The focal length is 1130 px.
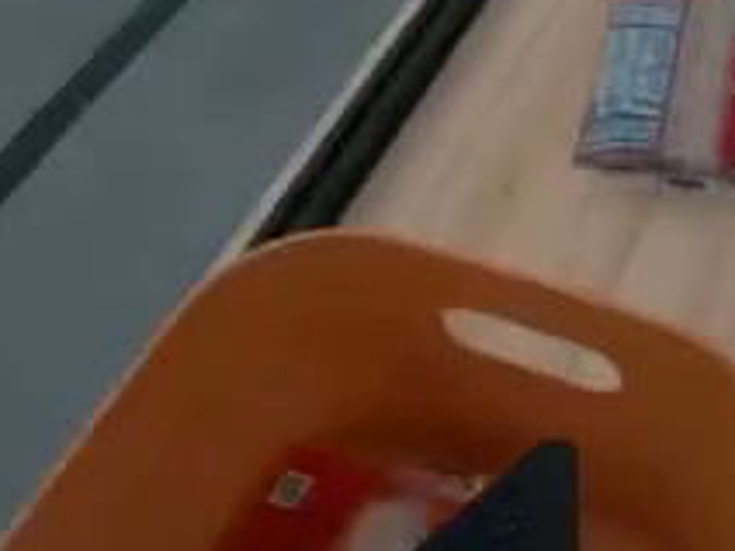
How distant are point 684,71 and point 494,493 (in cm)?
47.8

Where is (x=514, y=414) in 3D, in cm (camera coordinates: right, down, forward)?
(5.1, 4.8, 38.2)

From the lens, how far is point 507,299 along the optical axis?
343mm

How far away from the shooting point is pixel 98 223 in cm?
185.6

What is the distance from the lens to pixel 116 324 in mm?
1716

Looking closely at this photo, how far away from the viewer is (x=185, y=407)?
353 mm

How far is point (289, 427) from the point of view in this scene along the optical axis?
0.393 meters

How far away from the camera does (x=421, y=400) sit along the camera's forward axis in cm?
39.8

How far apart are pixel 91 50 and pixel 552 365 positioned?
6.253ft

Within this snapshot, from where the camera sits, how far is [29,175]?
195.7 centimetres

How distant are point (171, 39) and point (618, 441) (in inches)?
73.92

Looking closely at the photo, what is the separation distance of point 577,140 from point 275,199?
0.457 ft

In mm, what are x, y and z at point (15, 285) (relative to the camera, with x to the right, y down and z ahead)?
(-508, 17, 1806)

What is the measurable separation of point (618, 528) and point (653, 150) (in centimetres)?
19.2

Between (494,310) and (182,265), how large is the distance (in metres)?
1.450

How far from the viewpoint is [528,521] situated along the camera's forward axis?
84 mm

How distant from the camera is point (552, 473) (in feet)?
0.309

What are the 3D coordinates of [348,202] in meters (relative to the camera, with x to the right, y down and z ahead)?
(-0.006, -0.033, 0.519)
